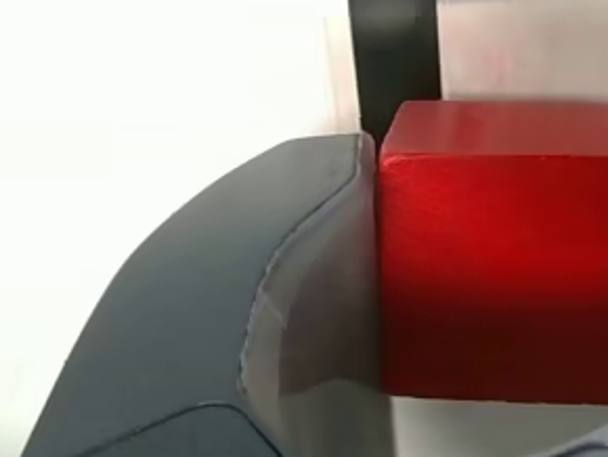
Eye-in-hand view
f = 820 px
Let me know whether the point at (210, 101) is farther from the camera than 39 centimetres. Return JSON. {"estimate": false}
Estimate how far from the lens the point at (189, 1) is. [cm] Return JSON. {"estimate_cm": 17.4}
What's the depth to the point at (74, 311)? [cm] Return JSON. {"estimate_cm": 21.5}
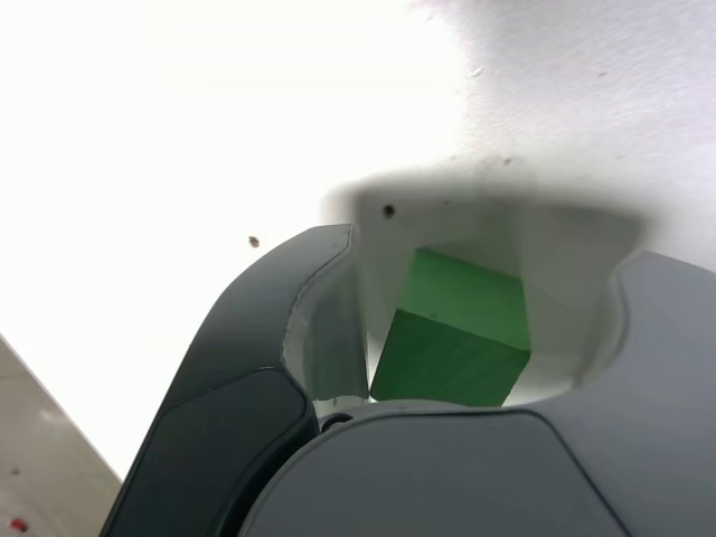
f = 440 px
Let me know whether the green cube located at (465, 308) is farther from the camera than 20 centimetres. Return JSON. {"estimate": false}
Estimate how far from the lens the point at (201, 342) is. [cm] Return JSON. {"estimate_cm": 8.1}
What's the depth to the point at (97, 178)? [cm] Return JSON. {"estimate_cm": 18.0}
